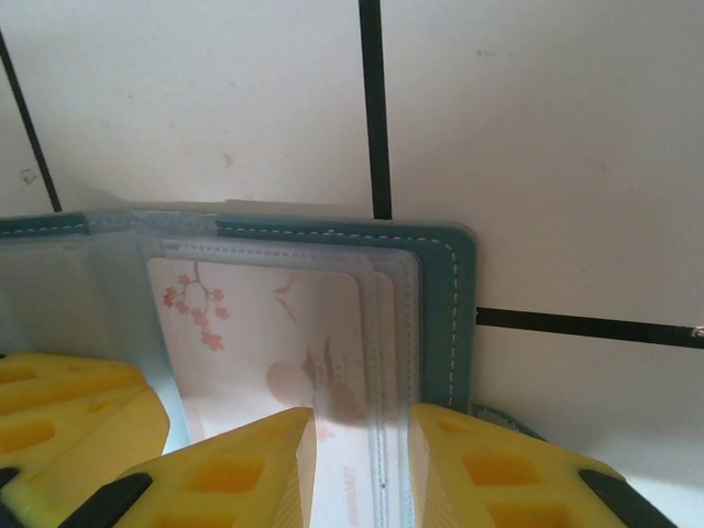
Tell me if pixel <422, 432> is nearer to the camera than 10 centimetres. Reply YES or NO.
YES
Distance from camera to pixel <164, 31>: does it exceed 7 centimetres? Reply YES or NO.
YES
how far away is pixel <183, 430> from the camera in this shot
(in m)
It's 0.124 metres away.
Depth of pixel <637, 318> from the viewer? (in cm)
I'd say 7.6 centimetres.
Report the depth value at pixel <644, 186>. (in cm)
6.8 centimetres from the camera.
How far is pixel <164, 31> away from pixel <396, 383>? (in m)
Best guess: 0.089 metres.
